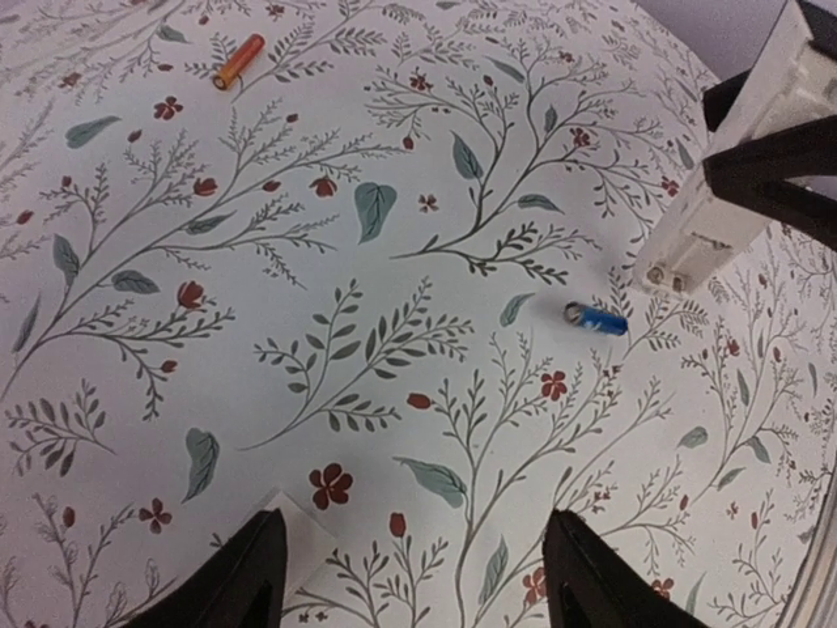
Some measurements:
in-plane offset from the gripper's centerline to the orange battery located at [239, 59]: left 3.8 in, up 4.9 in
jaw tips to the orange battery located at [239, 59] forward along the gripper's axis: 7.1 in
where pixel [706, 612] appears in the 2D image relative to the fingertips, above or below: below
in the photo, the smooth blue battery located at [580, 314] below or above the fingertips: above
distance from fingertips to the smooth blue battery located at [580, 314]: 5.7 in
